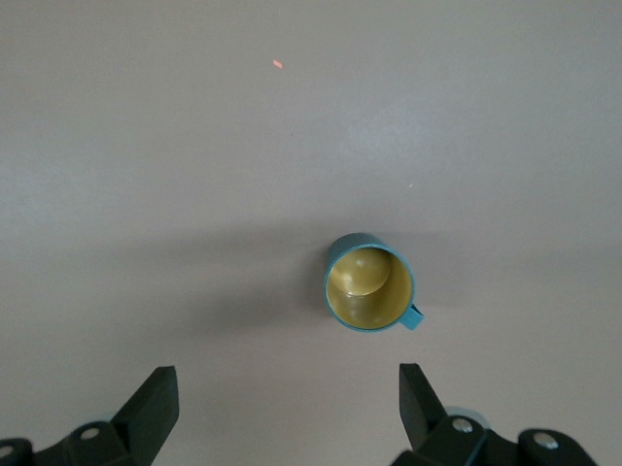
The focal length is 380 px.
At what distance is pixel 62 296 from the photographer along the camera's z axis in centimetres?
44.7

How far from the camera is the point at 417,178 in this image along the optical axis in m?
0.413

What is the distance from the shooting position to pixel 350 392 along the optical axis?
452mm

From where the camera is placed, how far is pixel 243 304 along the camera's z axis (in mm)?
441

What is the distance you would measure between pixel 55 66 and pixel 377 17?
353 mm

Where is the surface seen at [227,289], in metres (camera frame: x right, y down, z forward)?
(-0.100, 0.065, 0.439)

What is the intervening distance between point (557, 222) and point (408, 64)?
239 mm

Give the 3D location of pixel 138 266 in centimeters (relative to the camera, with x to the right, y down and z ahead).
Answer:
(-20.5, 3.7, 43.8)

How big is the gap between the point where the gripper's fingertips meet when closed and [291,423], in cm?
34.5

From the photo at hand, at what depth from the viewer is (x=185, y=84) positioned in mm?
407

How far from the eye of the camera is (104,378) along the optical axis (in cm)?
46.0

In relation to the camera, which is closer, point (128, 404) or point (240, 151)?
point (128, 404)

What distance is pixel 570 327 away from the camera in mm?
431

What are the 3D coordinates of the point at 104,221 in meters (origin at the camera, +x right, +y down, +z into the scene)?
(-0.242, -0.015, 0.432)

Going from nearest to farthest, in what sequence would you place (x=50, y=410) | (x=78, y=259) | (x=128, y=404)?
1. (x=128, y=404)
2. (x=78, y=259)
3. (x=50, y=410)

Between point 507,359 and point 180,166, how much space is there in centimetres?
44.0

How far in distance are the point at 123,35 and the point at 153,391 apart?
0.413 metres

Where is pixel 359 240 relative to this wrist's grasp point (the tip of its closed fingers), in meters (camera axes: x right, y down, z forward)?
(0.058, -0.054, 0.224)

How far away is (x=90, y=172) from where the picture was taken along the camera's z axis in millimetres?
424

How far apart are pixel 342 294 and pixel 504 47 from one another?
31.5 centimetres

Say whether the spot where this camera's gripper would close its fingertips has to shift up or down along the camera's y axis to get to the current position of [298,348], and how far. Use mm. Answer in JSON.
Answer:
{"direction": "down", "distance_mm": 75}

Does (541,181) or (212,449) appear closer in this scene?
(541,181)

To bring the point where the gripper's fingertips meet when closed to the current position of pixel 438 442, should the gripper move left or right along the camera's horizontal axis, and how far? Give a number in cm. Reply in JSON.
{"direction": "right", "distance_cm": 4.4}

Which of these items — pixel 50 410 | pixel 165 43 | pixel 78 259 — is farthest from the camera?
pixel 50 410

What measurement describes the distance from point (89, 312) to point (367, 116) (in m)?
0.397

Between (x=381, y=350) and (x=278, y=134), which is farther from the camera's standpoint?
(x=381, y=350)

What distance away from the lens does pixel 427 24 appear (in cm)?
39.0
